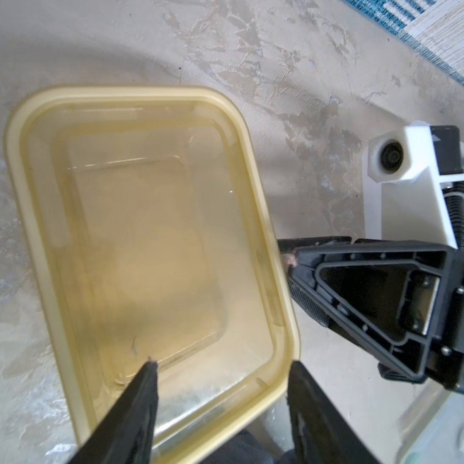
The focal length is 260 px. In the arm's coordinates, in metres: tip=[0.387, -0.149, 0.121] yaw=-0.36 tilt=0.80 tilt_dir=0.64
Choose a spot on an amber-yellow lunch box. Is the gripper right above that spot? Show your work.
Amber-yellow lunch box: at (147, 241)
Where the gripper would land: (155, 327)
Offset right in the picture ≈ -0.009 m
Offset up in the picture ≈ 0.056 m
Picture right, in the arm's axes = (cos(yaw), sin(yaw)) = (cos(-0.36), sin(-0.36)) = (0.936, -0.352)
Picture up, in the arm's axes = (-sin(yaw), cos(yaw)) = (0.352, 0.936)
Move = offset right · picture right + offset up · picture up = -0.009 · (0.936, -0.352) + 0.056 · (0.352, 0.936) = (0.011, 0.056) m
Target = tip + move = (0.387, -0.149) + (0.011, 0.056) = (0.398, -0.093) m
Length of the move = √(0.011² + 0.056²) = 0.057 m
Lined up (within 0.02 m)? 0.057 ≥ 0.02, so no
